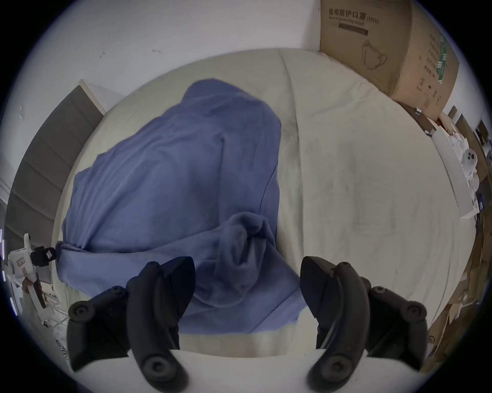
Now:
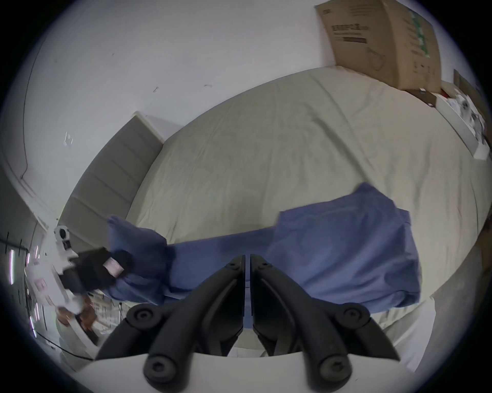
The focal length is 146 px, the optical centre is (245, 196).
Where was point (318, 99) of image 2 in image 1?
[270, 81]
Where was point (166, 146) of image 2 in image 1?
[103, 120]
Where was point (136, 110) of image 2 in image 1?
[81, 78]
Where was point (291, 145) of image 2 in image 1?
[188, 155]
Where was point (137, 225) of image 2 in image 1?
[61, 224]
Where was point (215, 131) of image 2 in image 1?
[136, 111]
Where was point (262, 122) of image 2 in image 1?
[179, 106]
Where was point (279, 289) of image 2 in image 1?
on the gripper
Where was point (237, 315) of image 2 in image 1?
on the gripper
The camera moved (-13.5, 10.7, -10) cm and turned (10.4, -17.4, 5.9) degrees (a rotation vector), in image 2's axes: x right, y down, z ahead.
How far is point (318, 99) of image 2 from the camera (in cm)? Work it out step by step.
Same point in image 1: (270, 81)
Lens distortion: too large to triangulate
Depth by eye ≈ 39.6 cm
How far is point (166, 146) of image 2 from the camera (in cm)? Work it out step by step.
Same point in image 1: (103, 120)
Lens distortion: too large to triangulate
Depth by eye ≈ 91.5 cm
